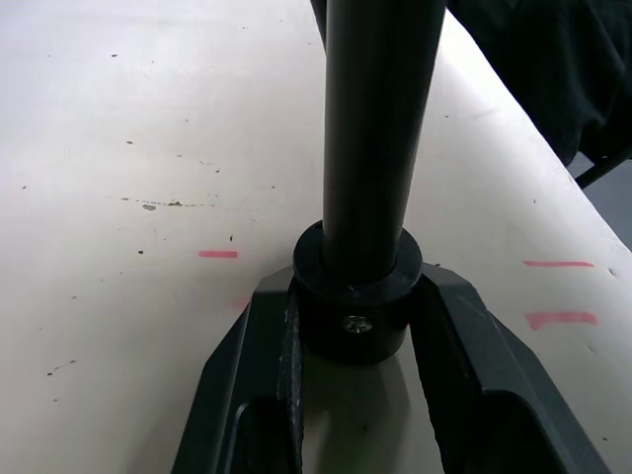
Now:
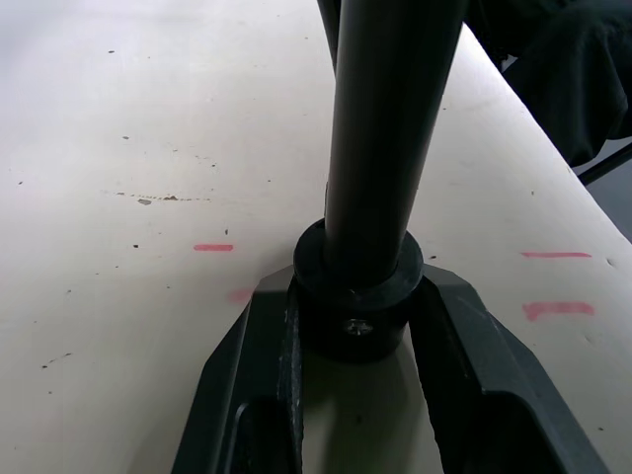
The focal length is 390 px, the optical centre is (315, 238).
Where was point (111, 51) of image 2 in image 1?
[114, 55]
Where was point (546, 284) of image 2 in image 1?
[549, 293]
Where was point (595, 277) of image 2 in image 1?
[597, 287]
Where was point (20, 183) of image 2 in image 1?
[23, 187]
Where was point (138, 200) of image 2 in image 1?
[143, 206]
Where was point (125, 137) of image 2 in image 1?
[129, 142]
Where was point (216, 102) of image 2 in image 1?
[219, 107]
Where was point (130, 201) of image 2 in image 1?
[134, 207]
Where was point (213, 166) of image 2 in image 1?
[217, 172]
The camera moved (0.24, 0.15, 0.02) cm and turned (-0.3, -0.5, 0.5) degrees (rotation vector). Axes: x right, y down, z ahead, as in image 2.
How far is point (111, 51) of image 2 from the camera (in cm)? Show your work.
In image 1: (114, 55)
Lens distortion: small
Corrected for the turn = (114, 55) rotated by (0.3, 0.5, -0.5) degrees = (116, 55)
Shift in x = 116 - 111 = 5 px, too small to triangulate
Depth ≈ 20.2 cm
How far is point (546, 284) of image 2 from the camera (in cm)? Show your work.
In image 1: (549, 293)
Lens distortion: small
Corrected for the turn = (549, 293) rotated by (0.3, 0.5, -0.5) degrees = (554, 289)
Shift in x = 554 - 546 = 8 px, too small to triangulate
Depth ≈ 11.2 cm
